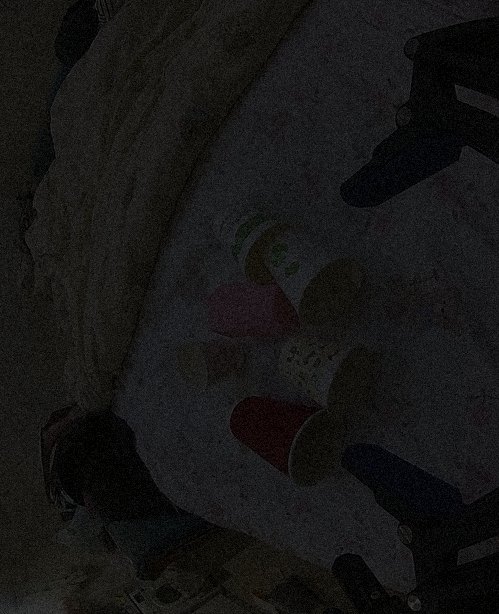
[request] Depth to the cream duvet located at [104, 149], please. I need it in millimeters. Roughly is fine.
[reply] 533 millimetres.
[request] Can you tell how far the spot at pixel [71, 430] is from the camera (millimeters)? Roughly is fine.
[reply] 984 millimetres.
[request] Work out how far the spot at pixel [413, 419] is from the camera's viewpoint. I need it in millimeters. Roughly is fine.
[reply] 227 millimetres.
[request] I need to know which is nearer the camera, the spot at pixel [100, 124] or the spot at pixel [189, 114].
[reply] The spot at pixel [189, 114].
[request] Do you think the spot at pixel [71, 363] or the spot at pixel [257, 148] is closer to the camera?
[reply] The spot at pixel [257, 148].
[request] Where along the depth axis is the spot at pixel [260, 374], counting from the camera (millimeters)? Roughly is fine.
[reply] 370 millimetres.
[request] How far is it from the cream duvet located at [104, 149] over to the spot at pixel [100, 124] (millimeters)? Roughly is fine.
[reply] 66 millimetres.
